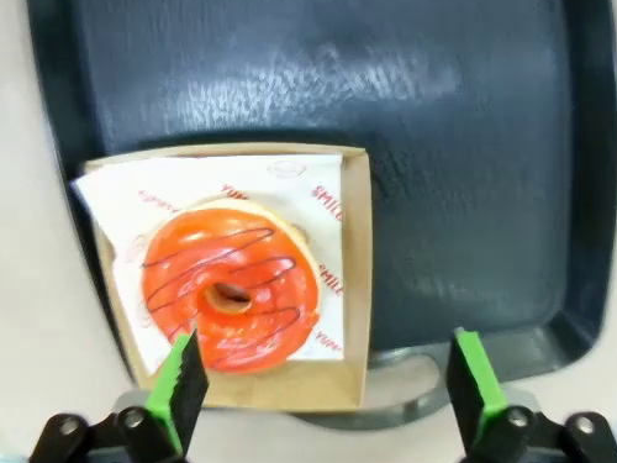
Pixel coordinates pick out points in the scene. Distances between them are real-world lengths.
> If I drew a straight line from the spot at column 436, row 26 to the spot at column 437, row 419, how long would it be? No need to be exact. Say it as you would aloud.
twenty-five centimetres
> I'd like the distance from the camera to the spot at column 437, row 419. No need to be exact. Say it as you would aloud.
twenty-eight centimetres
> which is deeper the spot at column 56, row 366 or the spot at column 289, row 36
the spot at column 56, row 366
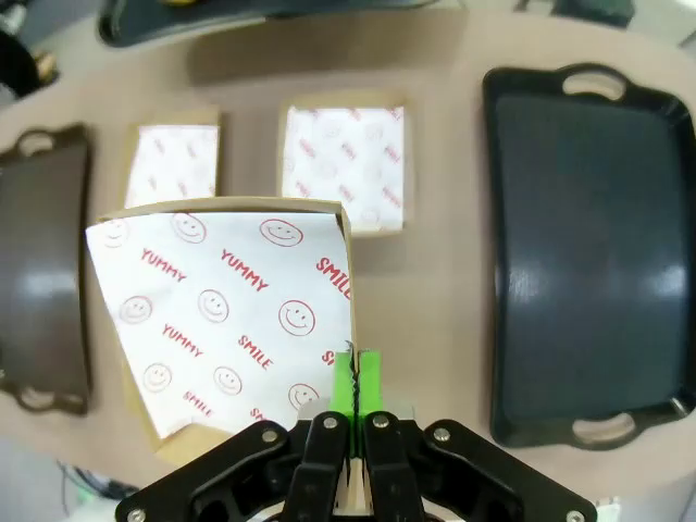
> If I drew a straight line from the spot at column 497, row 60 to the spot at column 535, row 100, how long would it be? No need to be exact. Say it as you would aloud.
six centimetres
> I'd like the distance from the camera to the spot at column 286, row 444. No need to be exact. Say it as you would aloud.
ten centimetres
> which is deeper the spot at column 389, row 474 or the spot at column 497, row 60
the spot at column 497, row 60
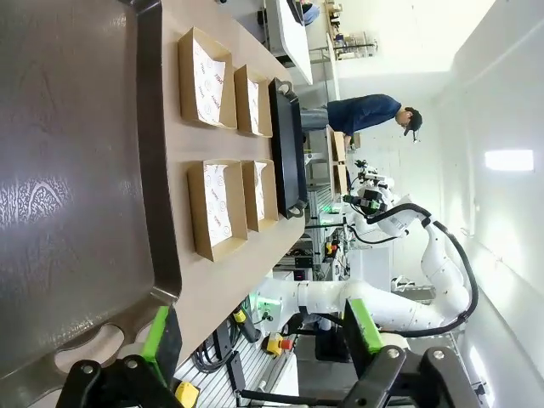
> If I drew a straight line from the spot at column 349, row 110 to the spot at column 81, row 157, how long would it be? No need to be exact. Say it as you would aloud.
two hundred ten centimetres
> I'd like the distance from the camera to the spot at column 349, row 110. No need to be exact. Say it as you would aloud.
two hundred nine centimetres
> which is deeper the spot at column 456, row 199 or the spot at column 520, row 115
the spot at column 456, row 199
